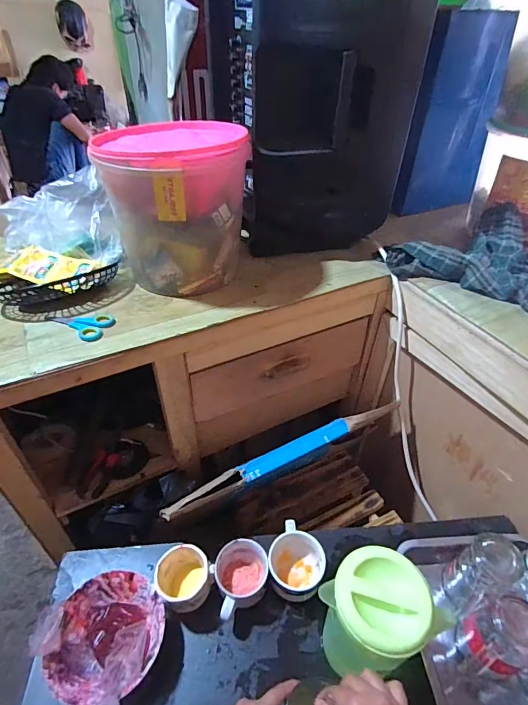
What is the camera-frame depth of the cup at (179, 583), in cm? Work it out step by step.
Edges: (182, 543), (182, 613)
True size parallel to the image plane ≈ 10.4 cm
Size in pixels = 613 - 543 = 70 px
Focal length ≈ 390 px
Distance from the camera = focal length * true size / size in pixels = 390 * 10.4 / 70 = 57.9 cm
